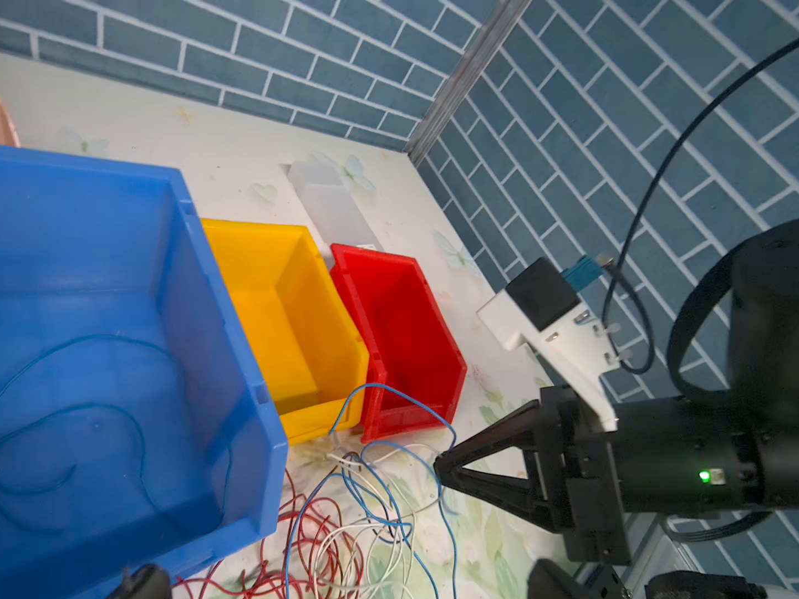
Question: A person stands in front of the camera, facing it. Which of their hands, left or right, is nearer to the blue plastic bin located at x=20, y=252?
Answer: right

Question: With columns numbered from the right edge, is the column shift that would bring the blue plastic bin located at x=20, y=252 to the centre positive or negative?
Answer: negative

